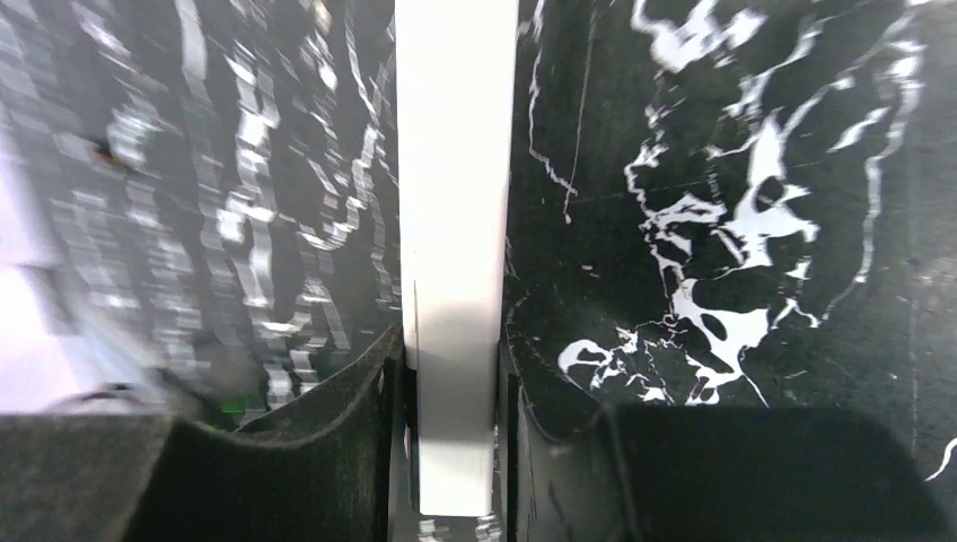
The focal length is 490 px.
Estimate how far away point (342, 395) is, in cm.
8.9
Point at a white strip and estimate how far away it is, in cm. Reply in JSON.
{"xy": [453, 34], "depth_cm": 10.0}
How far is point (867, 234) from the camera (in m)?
0.119
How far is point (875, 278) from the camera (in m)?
0.121
